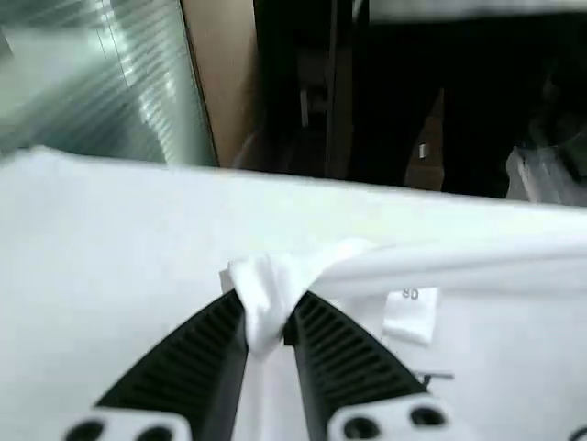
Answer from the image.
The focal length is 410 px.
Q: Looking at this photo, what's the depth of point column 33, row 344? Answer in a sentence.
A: Its depth is about 36.1 cm.
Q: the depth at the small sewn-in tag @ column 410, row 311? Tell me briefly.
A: Somewhere near 35.6 cm.
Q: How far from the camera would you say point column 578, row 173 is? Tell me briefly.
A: Somewhere near 179.7 cm.
